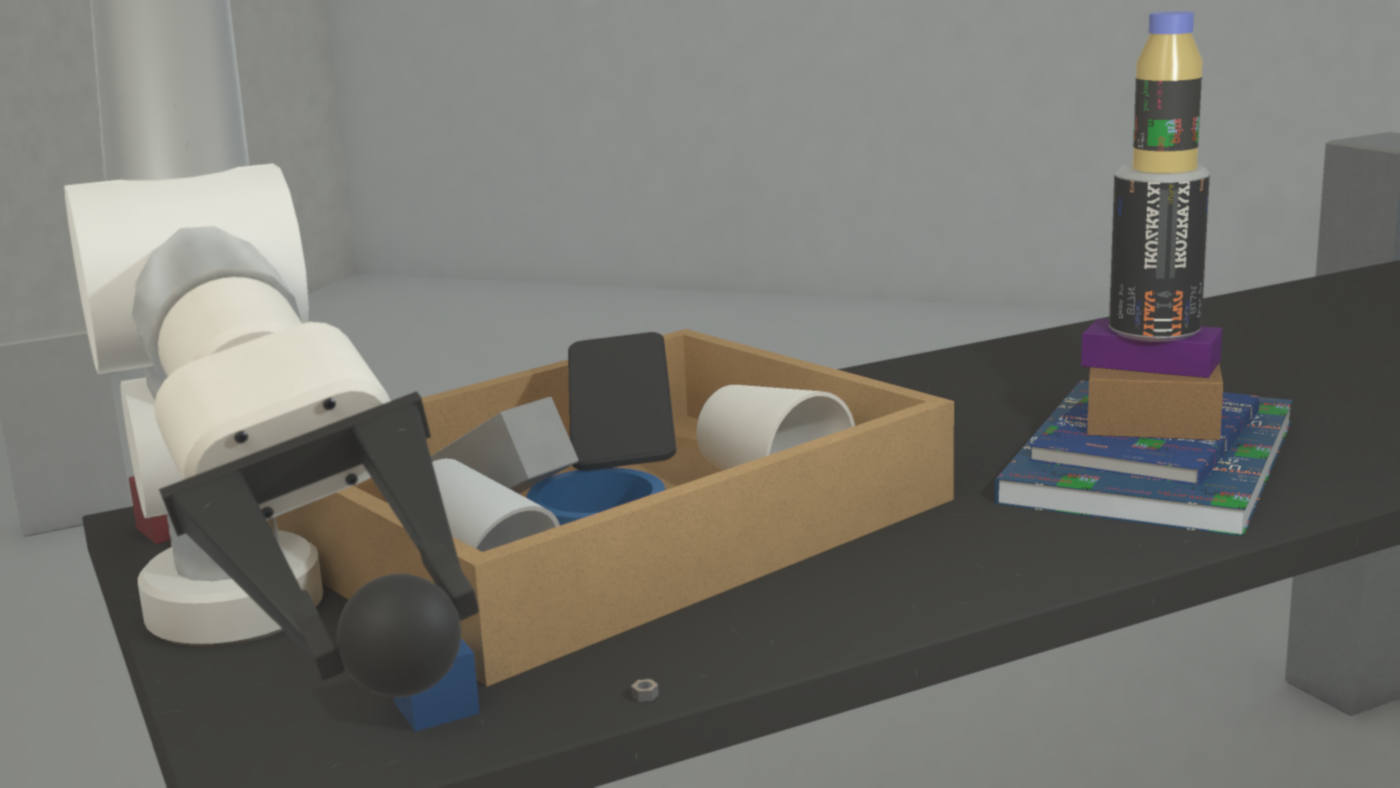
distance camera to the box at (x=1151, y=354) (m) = 1.144
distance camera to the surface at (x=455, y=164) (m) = 4.983
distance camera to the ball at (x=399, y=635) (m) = 0.488
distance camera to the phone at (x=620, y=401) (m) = 1.123
